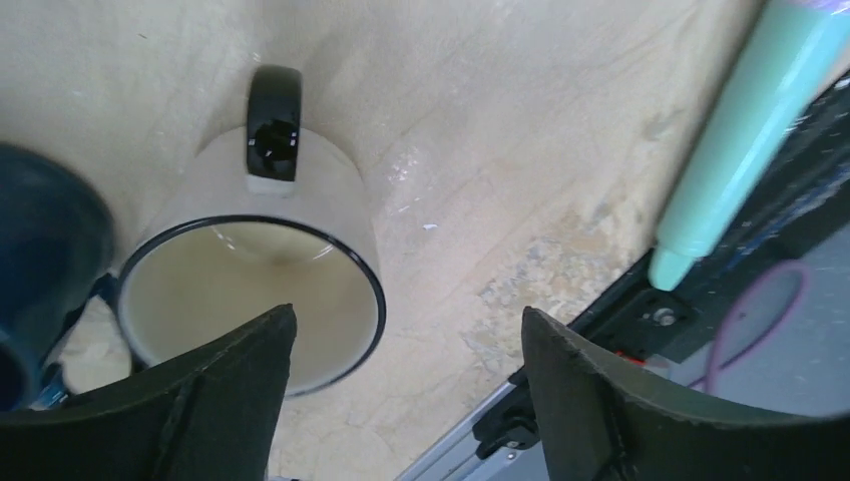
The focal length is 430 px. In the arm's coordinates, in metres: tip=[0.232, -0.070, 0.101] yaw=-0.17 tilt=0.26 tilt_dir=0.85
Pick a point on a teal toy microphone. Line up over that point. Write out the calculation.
Teal toy microphone: at (798, 40)
Spot straight below the gripper: (389, 187)
Offset right in the image ~ 0.174 m
Offset up in the image ~ 0.074 m
Image right, in the arm's axes = (cos(yaw), sin(yaw)) = (cos(-0.17), sin(-0.17)) = (0.986, -0.169)
Image up, in the arm's axes = (-sin(yaw), cos(yaw)) = (0.169, 0.986)
Move = offset right * image right + offset up * image up = 0.174 * (0.986, -0.169) + 0.074 * (0.169, 0.986) = (0.184, 0.044) m
Target = tip + move = (0.232, -0.070) + (0.184, 0.044) = (0.416, -0.026) m
Distance to move = sqrt(0.184**2 + 0.044**2) = 0.189 m
Lined up before the move (within 0.02 m)? 0.189 >= 0.02, so no
